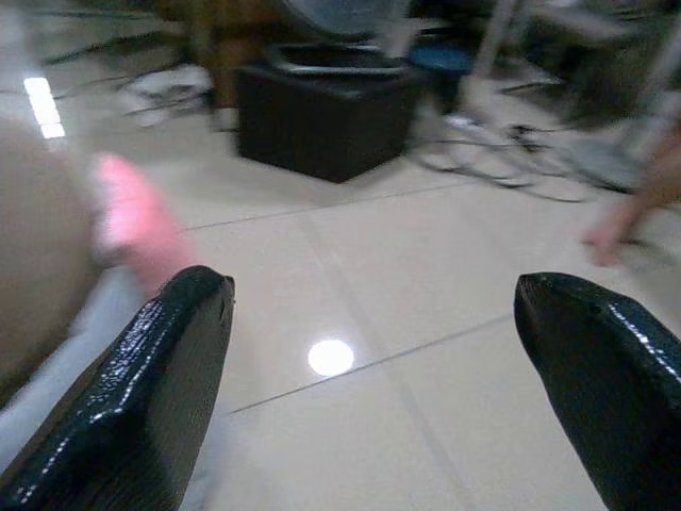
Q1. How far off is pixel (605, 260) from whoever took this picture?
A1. Around 128.9 centimeters

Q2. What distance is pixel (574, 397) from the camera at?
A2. Around 8.3 centimeters

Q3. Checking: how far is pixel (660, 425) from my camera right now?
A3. Around 6.4 centimeters

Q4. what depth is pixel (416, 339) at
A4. Around 100.1 centimeters

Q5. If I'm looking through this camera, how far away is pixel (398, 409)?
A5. Around 88.2 centimeters

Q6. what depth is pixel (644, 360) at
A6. Around 6.4 centimeters

